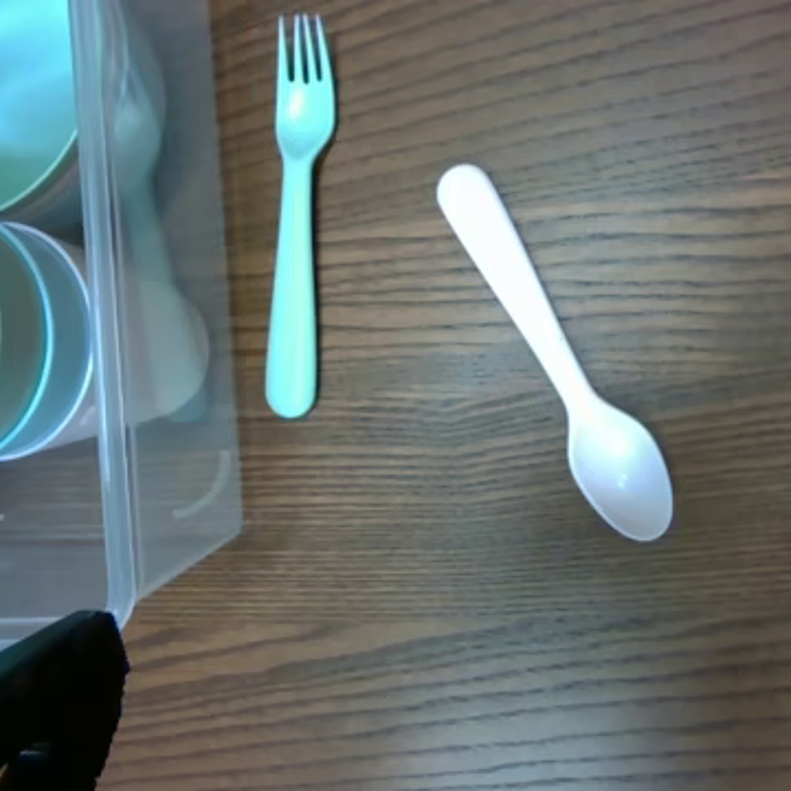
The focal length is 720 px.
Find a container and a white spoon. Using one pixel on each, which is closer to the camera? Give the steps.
Container: pixel (121, 495), depth ≈ 21.1 cm
White spoon: pixel (616, 458), depth ≈ 26.6 cm
Comparison: 21.1 < 26.6
Answer: container
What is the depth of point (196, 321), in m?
0.298
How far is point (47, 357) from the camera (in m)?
0.200
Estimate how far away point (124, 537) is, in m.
0.213
